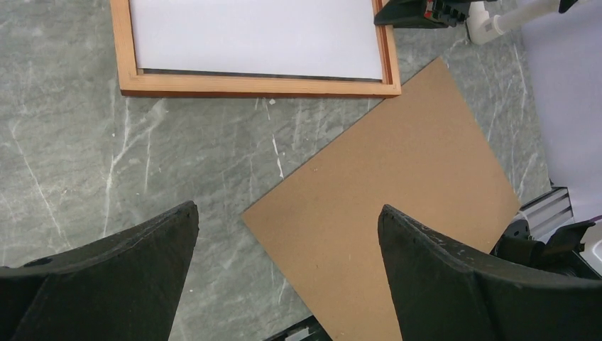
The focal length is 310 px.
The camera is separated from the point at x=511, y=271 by 7.2 centimetres.
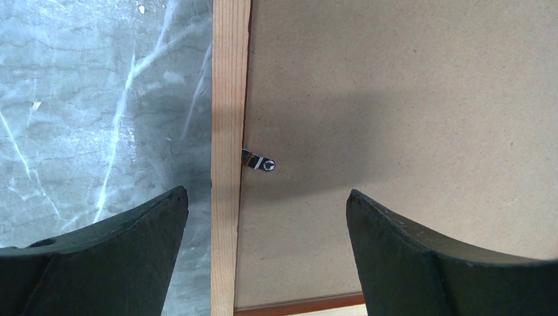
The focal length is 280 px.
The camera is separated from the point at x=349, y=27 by 13.9 centimetres.
